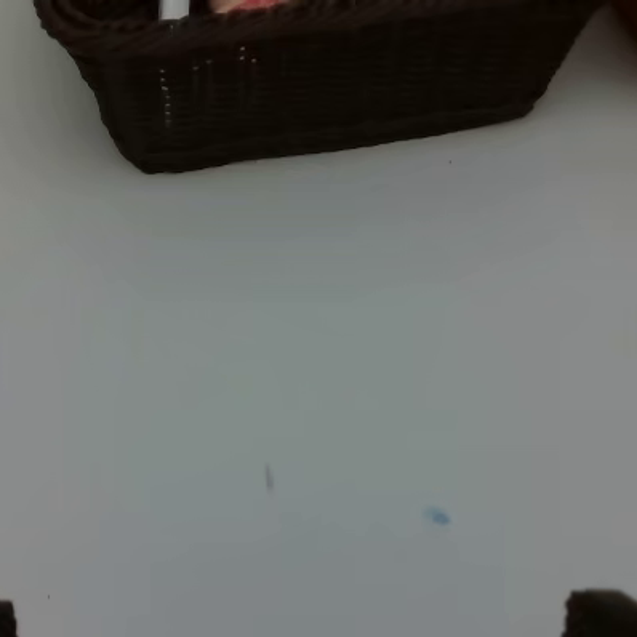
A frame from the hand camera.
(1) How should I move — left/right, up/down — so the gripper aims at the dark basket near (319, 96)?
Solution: 1.1 inches to the right, then 0.7 inches up.
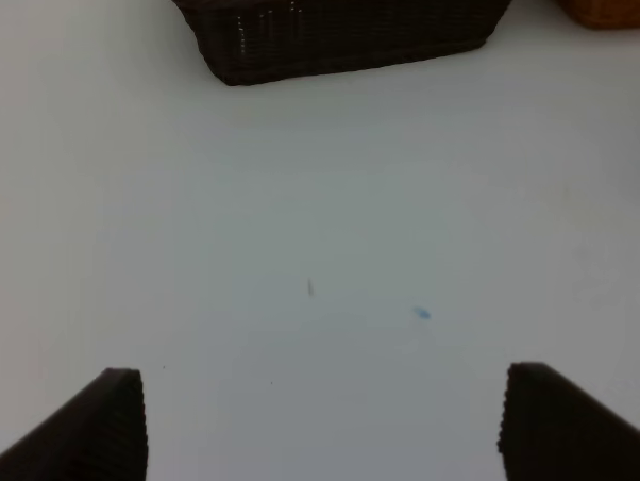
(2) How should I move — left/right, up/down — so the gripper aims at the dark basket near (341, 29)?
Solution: 1.1 inches to the right, then 0.9 inches up.
